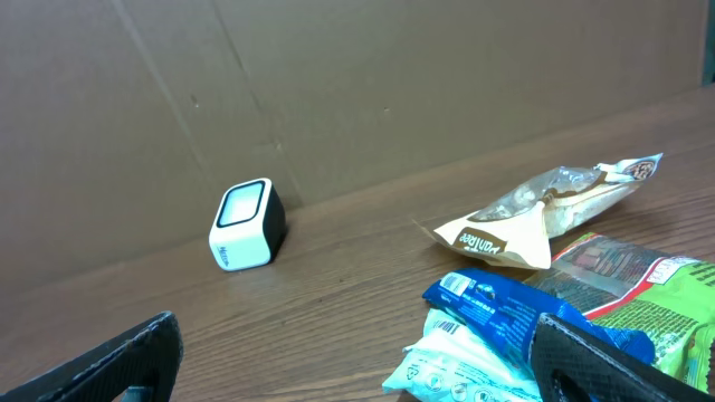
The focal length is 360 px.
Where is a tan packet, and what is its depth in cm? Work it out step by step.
Location: (499, 235)
Edge pixels: (476, 256), (658, 160)
Span in pixels = √((658 − 476)² + (256 − 160)²) = 206 px
Actual span ≈ 17.4 cm
Depth = focal length × actual span ÷ span in pixels = 360 × 17.4 ÷ 206 = 30.4 cm
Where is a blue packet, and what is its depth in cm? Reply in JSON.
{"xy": [497, 305], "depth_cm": 25.3}
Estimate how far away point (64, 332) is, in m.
0.55
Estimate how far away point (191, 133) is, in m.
0.62
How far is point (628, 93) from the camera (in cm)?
56.8
